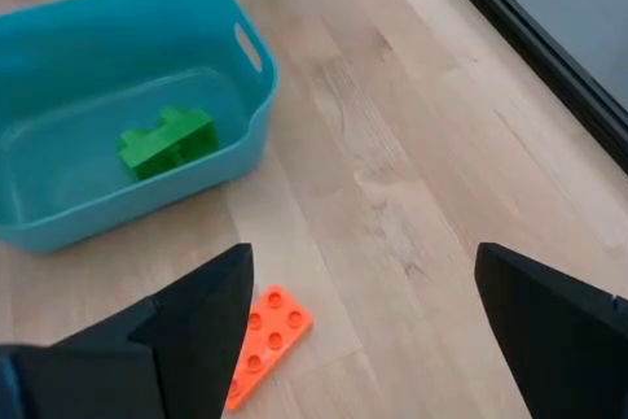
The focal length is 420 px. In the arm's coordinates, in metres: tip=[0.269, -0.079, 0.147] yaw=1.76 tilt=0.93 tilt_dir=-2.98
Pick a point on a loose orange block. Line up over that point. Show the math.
Loose orange block: at (267, 340)
Spot straight below the gripper: (332, 368)
Gap right in the picture ≈ -0.037 m
Gap up in the picture ≈ 0.010 m
Picture right, in the arm's axes = (cos(yaw), sin(yaw)) = (cos(1.76), sin(1.76)) = (-0.188, 0.982)
Picture up, in the arm's axes = (-sin(yaw), cos(yaw)) = (-0.982, -0.188)
Move = gap right × picture right + gap up × picture up = -0.037 × (-0.188, 0.982) + 0.010 × (-0.982, -0.188) = (-0.003, -0.038) m
Goal = tip + move = (0.269, -0.079) + (-0.003, -0.038) = (0.266, -0.117) m
Length of the move = √((-0.003)² + (-0.038)²) = 0.038 m
Already lined up (within 0.02 m)? 0.038 ≥ 0.02, so no
